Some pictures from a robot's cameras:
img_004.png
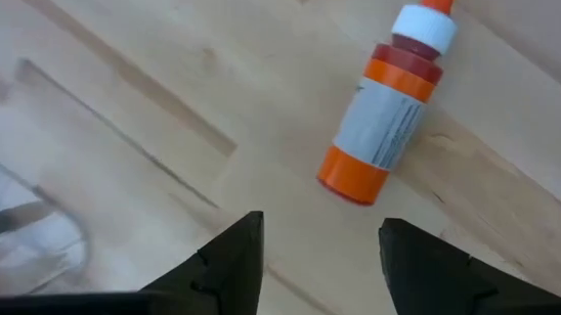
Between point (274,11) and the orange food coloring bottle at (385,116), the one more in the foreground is the orange food coloring bottle at (385,116).
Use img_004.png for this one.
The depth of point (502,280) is 62 millimeters.
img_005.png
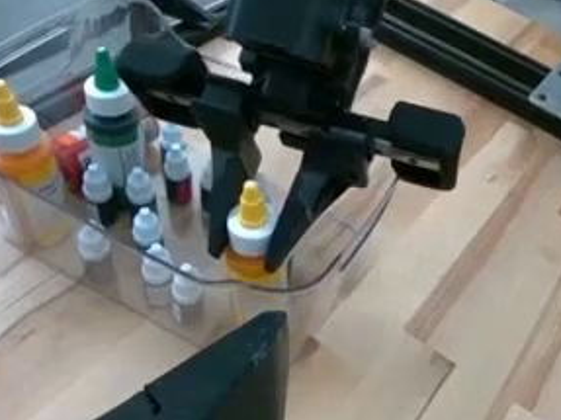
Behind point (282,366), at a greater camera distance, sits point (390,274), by 356 millimeters.
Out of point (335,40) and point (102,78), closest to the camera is point (335,40).
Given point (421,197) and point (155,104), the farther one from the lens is point (421,197).
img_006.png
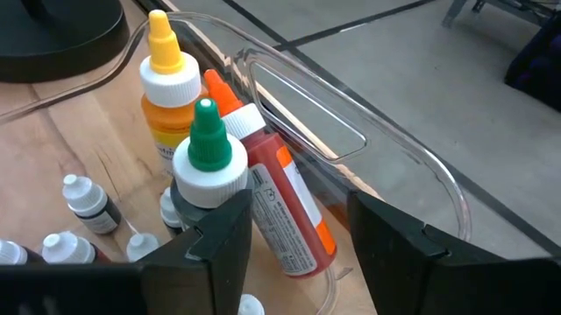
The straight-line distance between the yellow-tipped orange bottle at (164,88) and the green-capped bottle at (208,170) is 51 millimeters.
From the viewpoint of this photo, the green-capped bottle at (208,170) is 101 millimeters away.
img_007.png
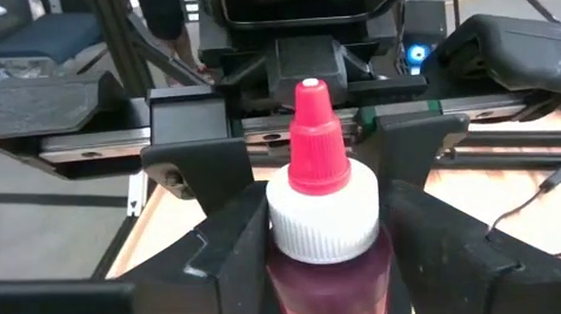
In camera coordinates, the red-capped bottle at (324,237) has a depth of 84 millimeters.
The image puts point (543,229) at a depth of 477 millimeters.
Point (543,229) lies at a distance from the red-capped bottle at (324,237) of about 520 millimeters.
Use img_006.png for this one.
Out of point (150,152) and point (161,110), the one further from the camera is point (150,152).
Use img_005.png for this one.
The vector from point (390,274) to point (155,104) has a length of 199 millimeters.
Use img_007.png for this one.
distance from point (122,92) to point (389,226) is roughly 88 millimeters
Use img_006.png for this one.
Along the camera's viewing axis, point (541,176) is 1448 millimeters out.
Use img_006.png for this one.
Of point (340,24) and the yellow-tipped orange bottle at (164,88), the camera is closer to the yellow-tipped orange bottle at (164,88).
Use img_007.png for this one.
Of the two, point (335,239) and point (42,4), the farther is point (42,4).
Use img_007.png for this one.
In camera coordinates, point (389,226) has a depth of 102 millimeters.
